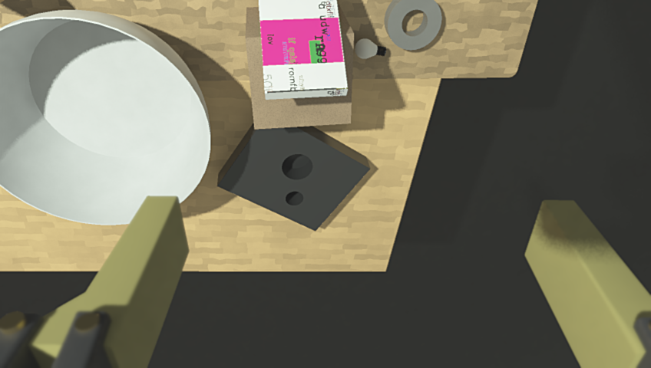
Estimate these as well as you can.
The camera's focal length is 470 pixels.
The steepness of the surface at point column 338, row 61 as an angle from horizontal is 53°.
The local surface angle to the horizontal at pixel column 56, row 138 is 63°.
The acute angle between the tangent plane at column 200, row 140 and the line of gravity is 17°.
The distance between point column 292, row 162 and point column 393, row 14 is 24.7 centimetres.
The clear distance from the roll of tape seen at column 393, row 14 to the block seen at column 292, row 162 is 15.5 centimetres.
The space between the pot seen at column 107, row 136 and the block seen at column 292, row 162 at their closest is 5.7 centimetres.
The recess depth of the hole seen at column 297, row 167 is 2.9 centimetres.
